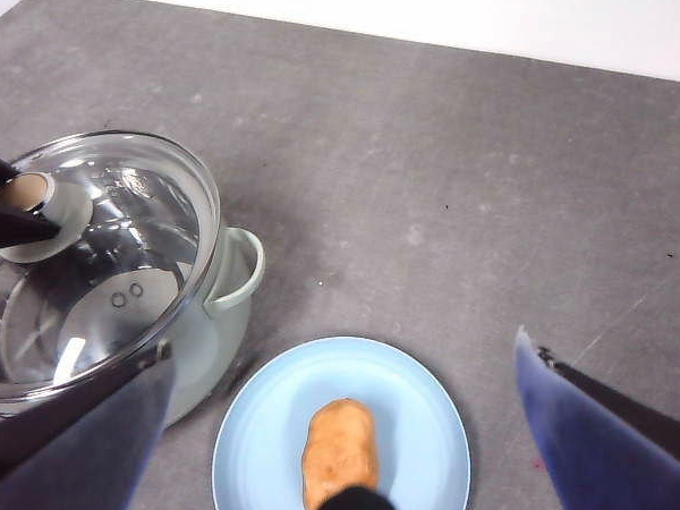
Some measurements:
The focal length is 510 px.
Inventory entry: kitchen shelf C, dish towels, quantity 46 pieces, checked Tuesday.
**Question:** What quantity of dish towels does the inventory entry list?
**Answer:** The entry lists 46 pieces.

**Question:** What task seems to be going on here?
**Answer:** A robot seems to be handling the lid of a pot, with a potato on a plate nearby.

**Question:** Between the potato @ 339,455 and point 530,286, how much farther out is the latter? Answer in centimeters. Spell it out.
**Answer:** Thirteen centimetres.

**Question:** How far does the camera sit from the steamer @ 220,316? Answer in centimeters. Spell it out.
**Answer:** Forty-one centimetres.

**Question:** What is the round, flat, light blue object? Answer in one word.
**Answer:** Plate

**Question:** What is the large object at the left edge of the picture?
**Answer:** It is a pale pot with a clear glass lid.

